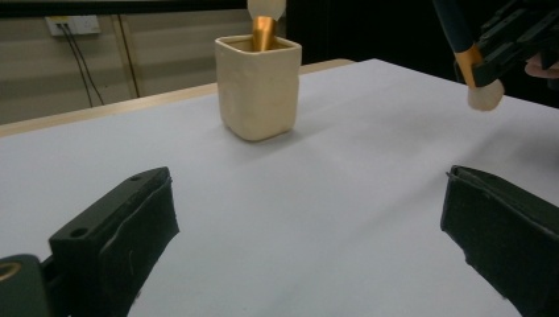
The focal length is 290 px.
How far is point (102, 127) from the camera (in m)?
0.367
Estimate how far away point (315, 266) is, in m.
0.211
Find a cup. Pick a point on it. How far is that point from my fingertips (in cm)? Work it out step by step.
Where the fingertips would meet: at (304, 177), depth: about 11.4 cm
Cup: at (259, 85), depth: about 30.7 cm
Ahead = object depth - fingertip depth = 30.7 - 11.4 = 19.3 cm
Right of the fingertips: about -3.2 cm
Down from the fingertips: about -8.6 cm
Straight-line distance = sqrt(ahead^2 + right^2 + down^2) = sqrt(19.3^2 + (-3.2)^2 + (-8.6)^2) = 21.4 cm
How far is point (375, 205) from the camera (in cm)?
26.9
